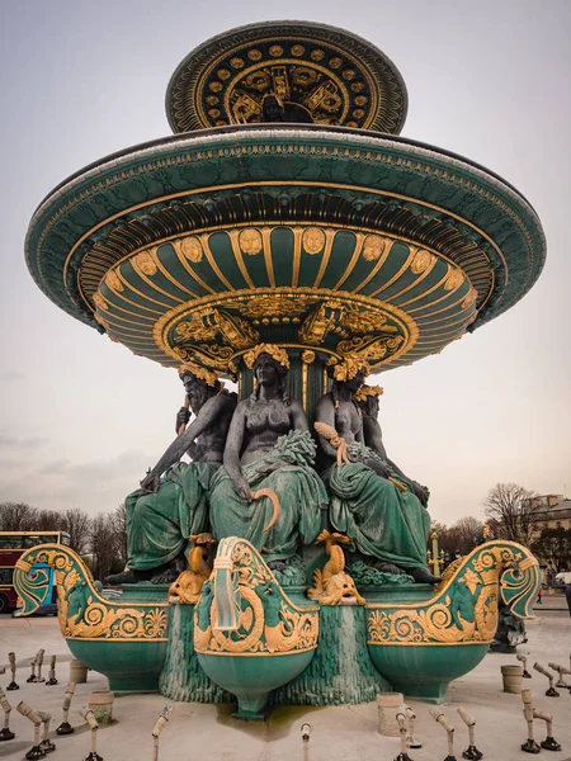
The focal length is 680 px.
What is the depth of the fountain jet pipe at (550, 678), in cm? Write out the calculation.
Edge pixels: (537, 662), (552, 697)
Real size ≈ 39.5 cm
Size in pixels = sqrt((552 - 537)^2 + (697 - 662)^2) = 38 px
Depth = focal length * real size / size in pixels = 680 * 39.5 / 38 = 706.8 cm
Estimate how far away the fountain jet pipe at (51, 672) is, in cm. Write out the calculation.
Edge pixels: (52, 655), (54, 685)
Real size ≈ 36.6 cm
Size in pixels = sqrt((54 - 52)^2 + (685 - 655)^2) = 30 px
Depth = focal length * real size / size in pixels = 680 * 36.6 / 30 = 829.6 cm
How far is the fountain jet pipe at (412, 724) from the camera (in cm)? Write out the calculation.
Edge pixels: (411, 708), (415, 749)
Real size ≈ 30.1 cm
Size in pixels = sqrt((415 - 411)^2 + (749 - 708)^2) = 41 px
Depth = focal length * real size / size in pixels = 680 * 30.1 / 41 = 499.2 cm
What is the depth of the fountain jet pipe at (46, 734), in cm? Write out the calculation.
Edge pixels: (43, 711), (49, 753)
Real size ≈ 29.8 cm
Size in pixels = sqrt((49 - 43)^2 + (753 - 711)^2) = 42 px
Depth = focal length * real size / size in pixels = 680 * 29.8 / 42 = 482.5 cm
